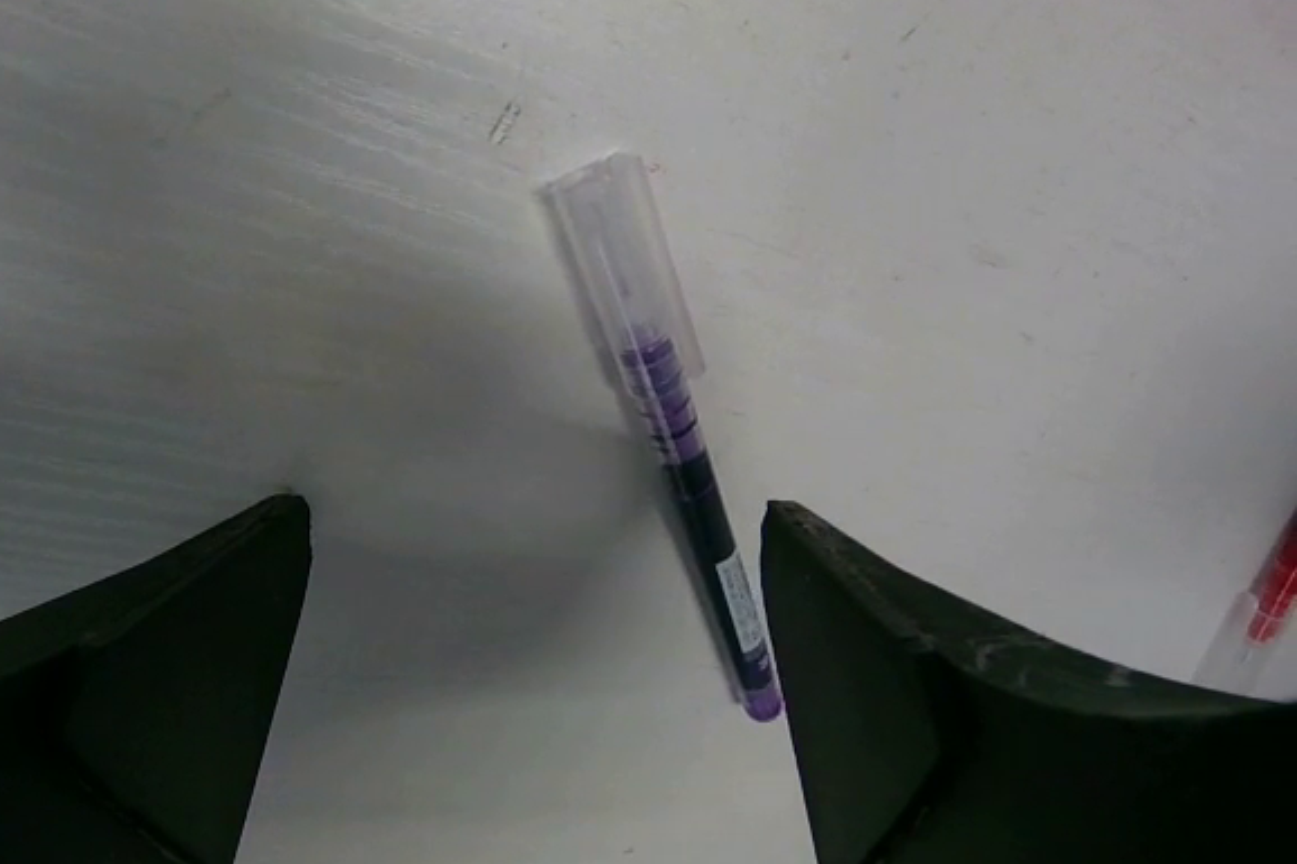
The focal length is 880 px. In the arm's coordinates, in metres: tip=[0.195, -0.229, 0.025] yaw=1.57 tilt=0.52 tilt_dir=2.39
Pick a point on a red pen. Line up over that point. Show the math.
Red pen: pixel (1239, 651)
Going straight down, the gripper lands at: (506, 478)
Gap right in the image ≈ 0.246 m
Gap up in the image ≈ -0.122 m
Image right, in the arm's axes = (cos(yaw), sin(yaw)) = (cos(1.57), sin(1.57)) = (0.001, 1.000)
Image up, in the arm's axes = (-sin(yaw), cos(yaw)) = (-1.000, 0.001)
Move = gap right × image right + gap up × image up = 0.246 × (0.001, 1.000) + (-0.122) × (-1.000, 0.001) = (0.122, 0.246) m
Target = tip + move = (0.195, -0.229) + (0.122, 0.246) = (0.317, 0.017) m
Distance to move = √(0.122² + 0.246²) = 0.275 m
Lined up before moving (within 0.02 m)? 0.275 ≥ 0.02, so no
